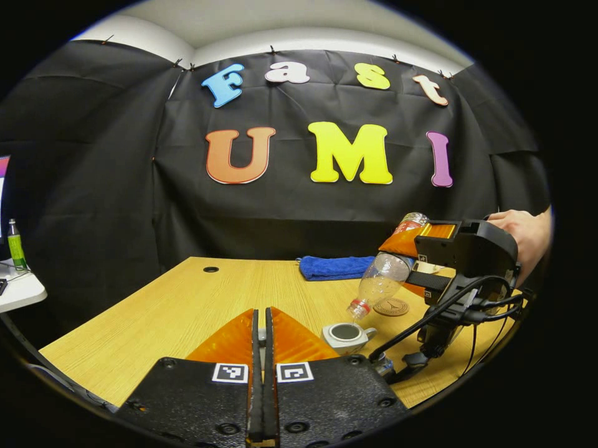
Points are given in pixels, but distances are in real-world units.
As the crow flies, the spot at pixel x=160, y=223 to the spot at pixel x=321, y=224 is twenty-eight inches.
Of the spot at pixel x=105, y=193 and the spot at pixel x=310, y=117, the one in front from the camera's view is the spot at pixel x=105, y=193.
Straight-line distance, the spot at pixel x=381, y=102 to the spot at pixel x=310, y=117: seventeen inches.
